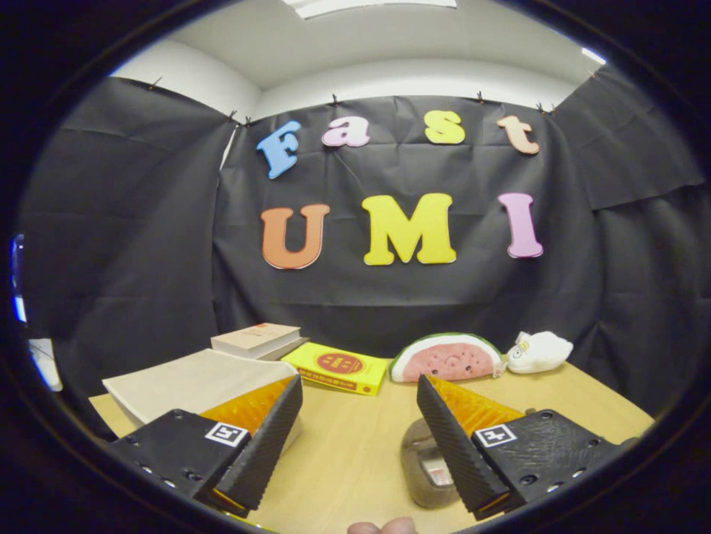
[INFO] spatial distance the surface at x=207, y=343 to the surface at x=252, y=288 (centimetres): 39.4
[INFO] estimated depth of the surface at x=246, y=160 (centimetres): 108.1
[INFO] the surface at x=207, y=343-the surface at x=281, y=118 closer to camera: surface at x=207, y=343
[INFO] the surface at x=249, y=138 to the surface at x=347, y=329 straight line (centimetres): 133.0
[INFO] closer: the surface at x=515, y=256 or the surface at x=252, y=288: surface at x=515, y=256
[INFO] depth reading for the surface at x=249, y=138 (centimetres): 112.2
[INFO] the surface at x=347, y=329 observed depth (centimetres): 92.1
